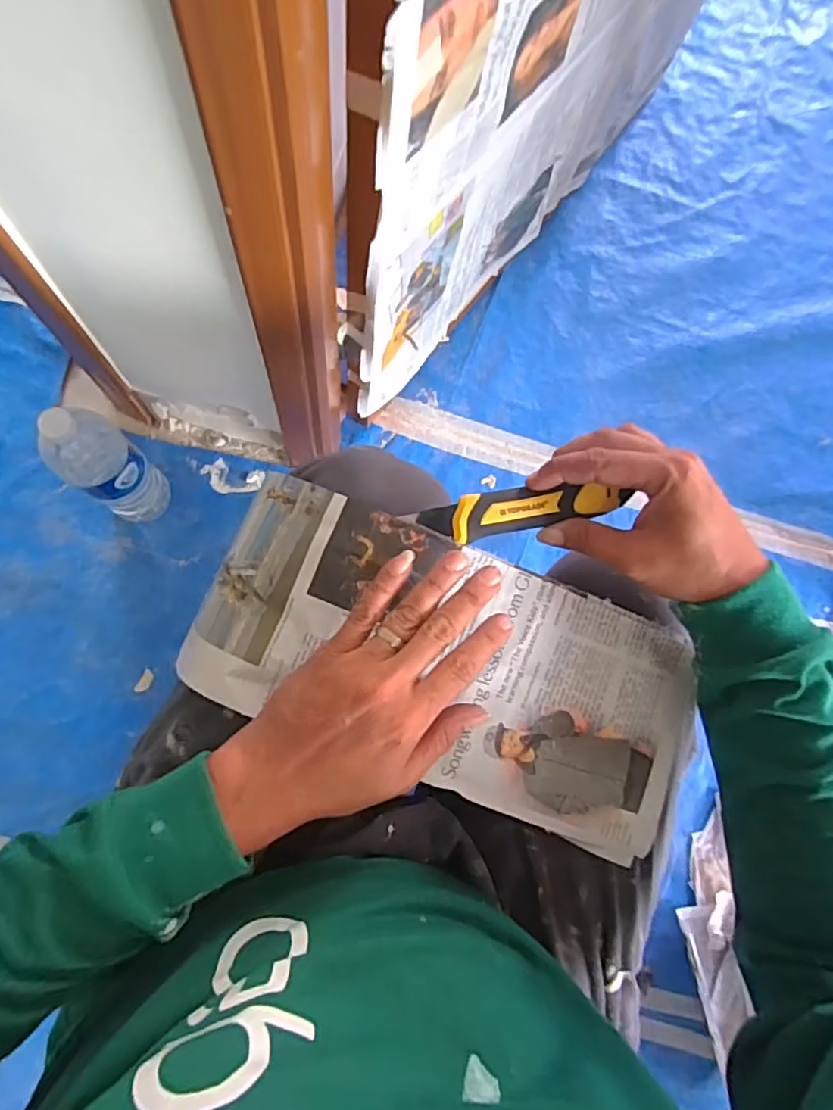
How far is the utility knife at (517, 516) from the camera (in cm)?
39.2
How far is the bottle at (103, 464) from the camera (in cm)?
68.6
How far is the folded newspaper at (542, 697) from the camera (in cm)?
40.3
